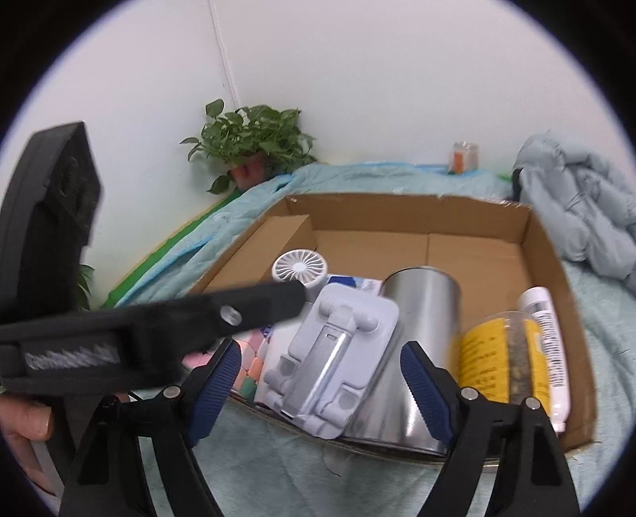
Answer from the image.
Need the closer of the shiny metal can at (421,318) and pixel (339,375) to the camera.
Pretty sure it's pixel (339,375).
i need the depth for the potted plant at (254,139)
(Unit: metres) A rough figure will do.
Close to 0.68 m.
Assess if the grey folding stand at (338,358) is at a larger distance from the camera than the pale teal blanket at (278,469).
No.
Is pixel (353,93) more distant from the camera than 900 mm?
No.
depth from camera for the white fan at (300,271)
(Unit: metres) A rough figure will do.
The depth is 0.23 m.
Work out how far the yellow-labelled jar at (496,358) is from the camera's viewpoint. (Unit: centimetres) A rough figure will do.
13 cm.
